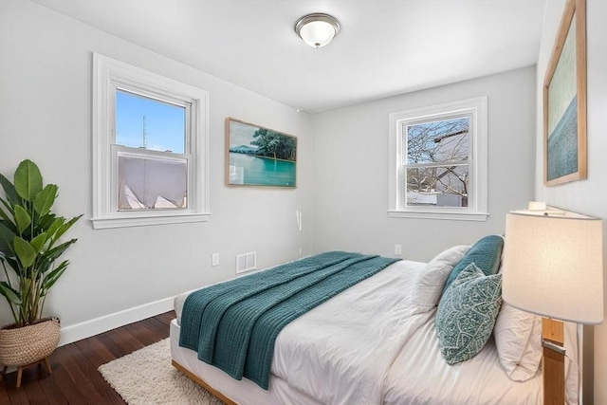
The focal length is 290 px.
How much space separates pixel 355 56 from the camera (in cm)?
283

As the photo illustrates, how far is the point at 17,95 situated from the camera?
2.04m

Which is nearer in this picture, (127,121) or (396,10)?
(396,10)

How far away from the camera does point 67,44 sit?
7.46ft

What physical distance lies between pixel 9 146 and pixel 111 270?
116 centimetres

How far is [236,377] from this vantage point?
1414mm

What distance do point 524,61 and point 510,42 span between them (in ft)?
1.64

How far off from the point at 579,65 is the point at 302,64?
93.8 inches

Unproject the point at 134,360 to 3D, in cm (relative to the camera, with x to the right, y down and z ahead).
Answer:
(-119, 111, 205)

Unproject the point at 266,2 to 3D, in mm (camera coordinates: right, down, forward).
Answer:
(-267, -1425, 2078)

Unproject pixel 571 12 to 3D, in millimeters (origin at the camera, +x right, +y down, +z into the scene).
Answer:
(1108, -785, 1207)

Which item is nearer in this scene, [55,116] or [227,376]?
[227,376]

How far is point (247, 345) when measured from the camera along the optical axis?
1.42 metres

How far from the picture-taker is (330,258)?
8.80 ft

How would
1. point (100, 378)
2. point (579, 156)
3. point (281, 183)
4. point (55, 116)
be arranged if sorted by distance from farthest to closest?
point (281, 183)
point (55, 116)
point (100, 378)
point (579, 156)

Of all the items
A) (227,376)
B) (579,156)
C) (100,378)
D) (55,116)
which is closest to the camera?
(579,156)

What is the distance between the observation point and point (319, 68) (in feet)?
10.2

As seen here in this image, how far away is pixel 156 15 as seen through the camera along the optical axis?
87.7 inches

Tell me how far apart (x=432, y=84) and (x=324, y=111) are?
1631 mm

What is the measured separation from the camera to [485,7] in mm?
2129

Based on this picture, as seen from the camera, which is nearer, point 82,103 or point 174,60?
point 82,103

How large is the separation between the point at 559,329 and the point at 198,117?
3.26 metres

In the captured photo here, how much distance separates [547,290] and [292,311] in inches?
44.2
